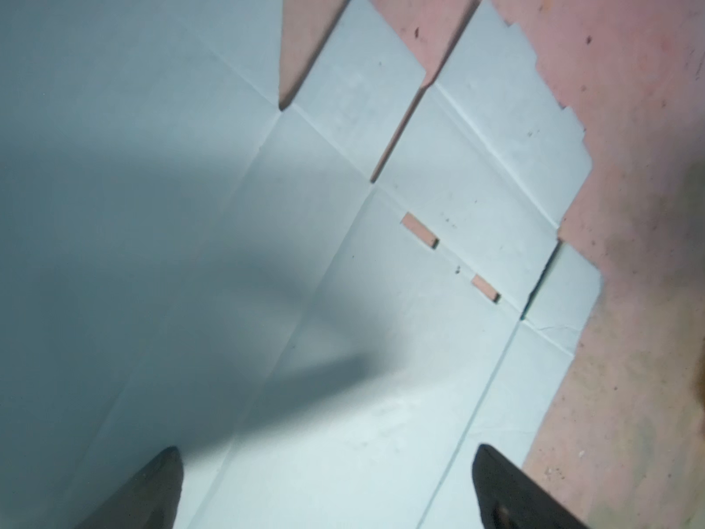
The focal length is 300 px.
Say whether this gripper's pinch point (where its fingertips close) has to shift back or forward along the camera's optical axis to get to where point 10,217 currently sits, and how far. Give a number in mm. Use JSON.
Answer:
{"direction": "back", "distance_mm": 17}

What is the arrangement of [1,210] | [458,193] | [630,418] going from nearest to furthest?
[1,210] → [458,193] → [630,418]

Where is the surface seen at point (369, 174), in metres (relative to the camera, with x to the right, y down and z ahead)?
(0.006, -0.031, 0.118)

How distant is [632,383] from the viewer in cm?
21.3

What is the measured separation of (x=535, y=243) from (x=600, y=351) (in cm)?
9.0

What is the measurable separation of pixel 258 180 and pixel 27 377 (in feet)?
0.282

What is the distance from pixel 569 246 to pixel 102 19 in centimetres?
21.4

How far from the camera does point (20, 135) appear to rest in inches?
2.85

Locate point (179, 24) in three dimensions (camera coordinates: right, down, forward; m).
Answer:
(-0.051, -0.065, 0.088)

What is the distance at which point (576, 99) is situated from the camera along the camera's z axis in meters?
0.166

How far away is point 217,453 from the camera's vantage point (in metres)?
0.097

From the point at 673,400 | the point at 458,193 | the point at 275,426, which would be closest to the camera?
the point at 275,426

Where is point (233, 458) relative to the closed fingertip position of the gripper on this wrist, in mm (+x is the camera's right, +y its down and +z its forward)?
(-34, 8, 10)

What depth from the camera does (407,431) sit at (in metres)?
0.133

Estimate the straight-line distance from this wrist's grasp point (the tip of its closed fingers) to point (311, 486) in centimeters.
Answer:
3.7

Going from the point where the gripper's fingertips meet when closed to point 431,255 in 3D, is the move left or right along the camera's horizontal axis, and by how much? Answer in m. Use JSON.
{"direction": "right", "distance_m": 0.043}

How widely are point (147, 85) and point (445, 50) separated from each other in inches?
4.36

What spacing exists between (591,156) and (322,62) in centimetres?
15.3

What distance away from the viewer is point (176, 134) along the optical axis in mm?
88

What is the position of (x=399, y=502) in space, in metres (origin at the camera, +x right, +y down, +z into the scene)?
(0.022, 0.104, 0.134)

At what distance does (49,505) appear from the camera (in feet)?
0.249

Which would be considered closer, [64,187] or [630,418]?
[64,187]

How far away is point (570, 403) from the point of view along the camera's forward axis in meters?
0.185

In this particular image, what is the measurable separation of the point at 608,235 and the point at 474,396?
12.1 cm

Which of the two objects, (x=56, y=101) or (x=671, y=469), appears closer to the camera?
(x=56, y=101)

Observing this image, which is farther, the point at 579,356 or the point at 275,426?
the point at 579,356

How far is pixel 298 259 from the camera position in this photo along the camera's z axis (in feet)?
0.351
